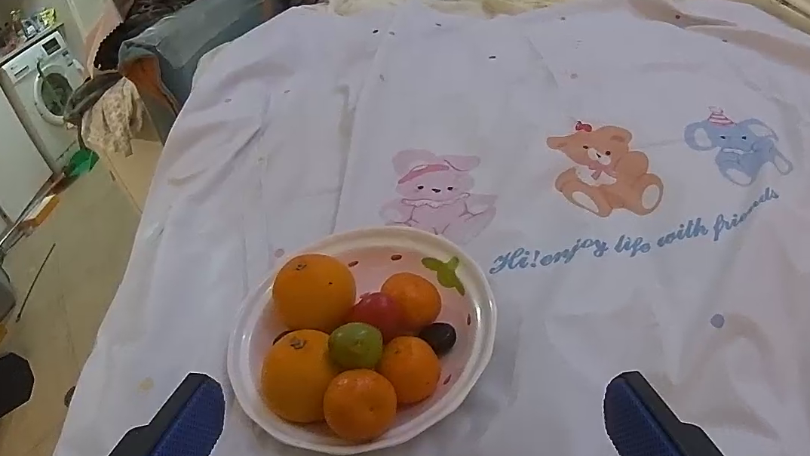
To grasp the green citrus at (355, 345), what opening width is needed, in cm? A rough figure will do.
About 3 centimeters, judging by the image.

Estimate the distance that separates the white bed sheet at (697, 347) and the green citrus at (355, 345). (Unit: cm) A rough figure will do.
Around 22 centimeters.

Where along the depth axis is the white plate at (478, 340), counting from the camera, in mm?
301 millimeters from the camera.

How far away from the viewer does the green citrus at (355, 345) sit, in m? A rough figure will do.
It's roughly 0.27 meters from the lens.

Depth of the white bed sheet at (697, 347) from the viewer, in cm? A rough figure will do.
Looks like 26 centimeters.

